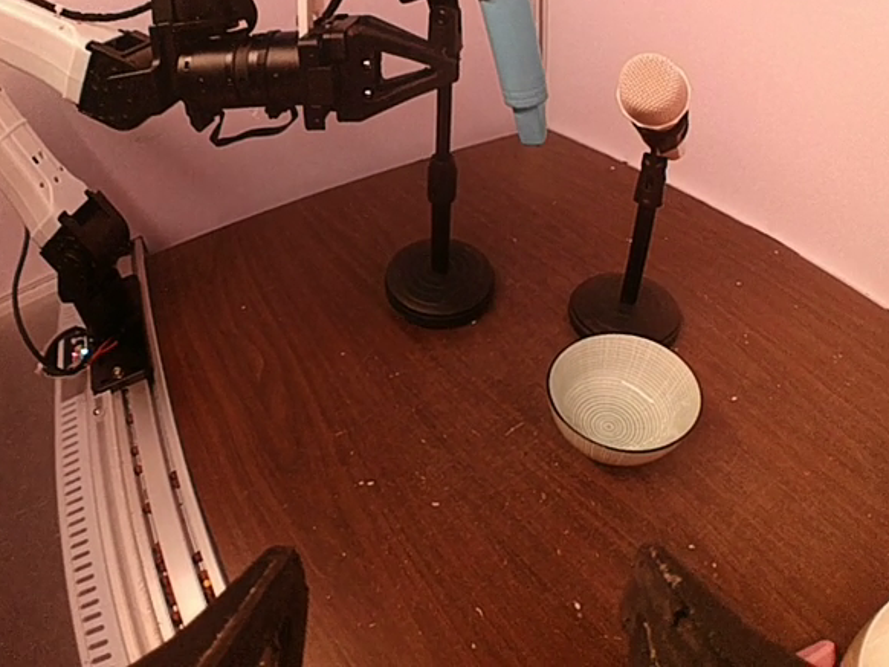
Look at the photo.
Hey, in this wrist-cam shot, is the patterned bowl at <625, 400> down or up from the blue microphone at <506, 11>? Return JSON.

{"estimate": "down"}

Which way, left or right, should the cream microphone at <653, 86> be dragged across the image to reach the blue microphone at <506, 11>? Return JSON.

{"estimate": "left"}

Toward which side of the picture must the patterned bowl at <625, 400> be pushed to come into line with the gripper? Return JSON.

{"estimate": "left"}

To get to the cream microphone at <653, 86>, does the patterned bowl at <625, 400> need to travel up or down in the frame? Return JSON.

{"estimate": "up"}

